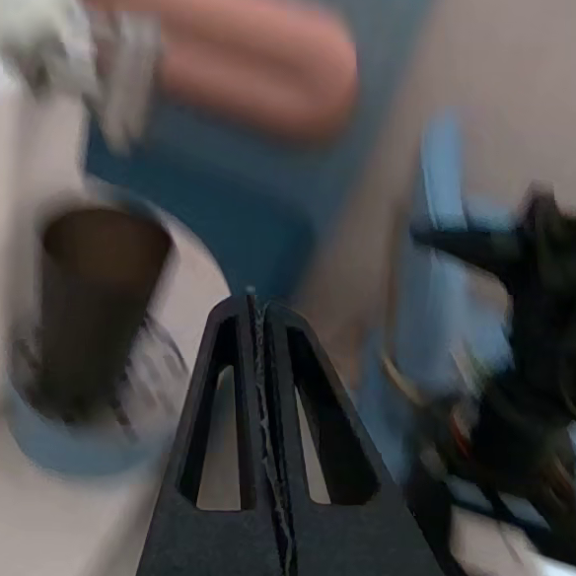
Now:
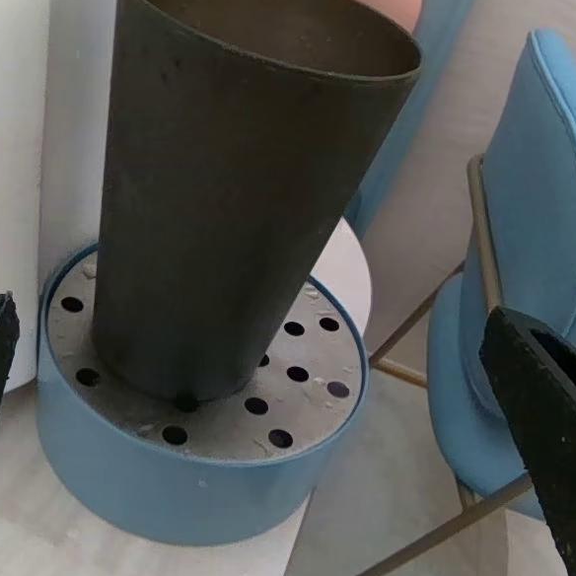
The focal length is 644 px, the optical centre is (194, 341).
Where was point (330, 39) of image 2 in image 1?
[146, 238]
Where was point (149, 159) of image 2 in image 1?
[48, 307]
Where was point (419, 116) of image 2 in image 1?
[357, 160]
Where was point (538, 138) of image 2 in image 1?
[415, 203]
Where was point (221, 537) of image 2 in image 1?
[100, 481]
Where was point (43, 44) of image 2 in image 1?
[5, 250]
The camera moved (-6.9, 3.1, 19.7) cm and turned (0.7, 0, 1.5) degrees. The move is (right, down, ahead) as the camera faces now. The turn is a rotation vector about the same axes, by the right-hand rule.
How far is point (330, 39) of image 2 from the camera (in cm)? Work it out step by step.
Same point in image 1: (146, 238)
Lens distortion: small
Without the rotation = (146, 238) rotated by (-0.7, 0, -1.5) degrees = (144, 247)
Shift in y = 247 − 39 = 208 px
Pixels from centre = 247 − 341 = -94 px
Depth = (focal length × move down − pixels from centre × move ahead) / shift = (644 × 3.1 − (-94) × 19.7) / 208 = (1996.4 − (-1851.8)) / 208 = 3848.2 / 208 = 18.5 cm
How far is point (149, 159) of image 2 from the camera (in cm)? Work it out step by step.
Same point in image 1: (48, 307)
Lens distortion: small
Without the rotation = (48, 307) rotated by (-0.7, 0, -1.5) degrees = (47, 319)
Shift in y = 319 − 159 = 160 px
Pixels from centre = 319 − 341 = -22 px
Depth = (focal length × move down − pixels from centre × move ahead) / shift = (644 × 3.1 − (-22) × 19.7) / 160 = (1996.4 − (-433.4)) / 160 = 2429.8 / 160 = 15.2 cm
